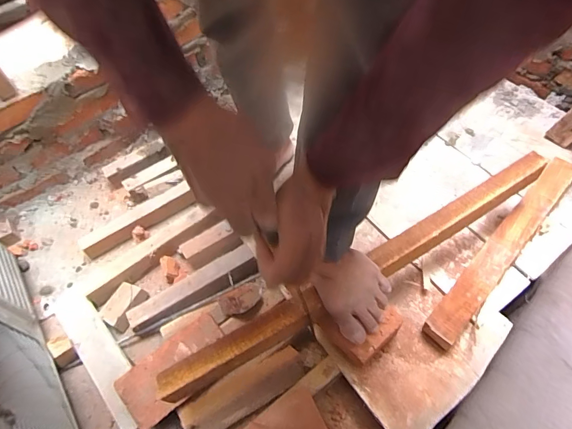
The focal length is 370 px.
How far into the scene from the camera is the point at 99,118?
946mm

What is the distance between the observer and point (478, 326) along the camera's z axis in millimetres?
655

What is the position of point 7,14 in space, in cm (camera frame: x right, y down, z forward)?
(-96.5, -69.5, 131.4)

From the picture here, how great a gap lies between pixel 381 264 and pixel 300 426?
0.275 m

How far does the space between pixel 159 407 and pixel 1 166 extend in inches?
26.14

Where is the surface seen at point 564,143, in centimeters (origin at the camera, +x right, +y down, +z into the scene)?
(64.4, -16.3, 85.1)

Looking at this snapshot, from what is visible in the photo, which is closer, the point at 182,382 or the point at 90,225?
the point at 182,382

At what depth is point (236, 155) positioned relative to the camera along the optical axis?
0.892ft

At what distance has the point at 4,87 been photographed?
791mm

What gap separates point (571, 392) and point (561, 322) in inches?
1.65

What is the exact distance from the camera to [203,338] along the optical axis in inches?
25.92

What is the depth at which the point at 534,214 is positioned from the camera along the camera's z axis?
0.730 metres

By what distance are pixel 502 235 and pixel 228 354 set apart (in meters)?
0.553

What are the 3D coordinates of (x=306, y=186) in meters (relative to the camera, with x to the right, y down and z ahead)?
(0.018, -0.024, 0.323)

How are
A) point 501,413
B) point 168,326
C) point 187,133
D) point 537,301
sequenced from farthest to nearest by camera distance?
point 168,326
point 187,133
point 537,301
point 501,413

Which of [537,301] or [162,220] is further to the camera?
[162,220]

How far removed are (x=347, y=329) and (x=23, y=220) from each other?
85.9 cm

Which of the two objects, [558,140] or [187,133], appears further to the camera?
[558,140]

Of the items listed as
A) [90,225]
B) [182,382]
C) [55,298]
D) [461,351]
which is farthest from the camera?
[90,225]

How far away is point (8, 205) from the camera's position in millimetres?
935

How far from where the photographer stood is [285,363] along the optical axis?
2.198 ft

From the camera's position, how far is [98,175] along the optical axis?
1.013m

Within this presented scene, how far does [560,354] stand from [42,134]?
3.365 feet
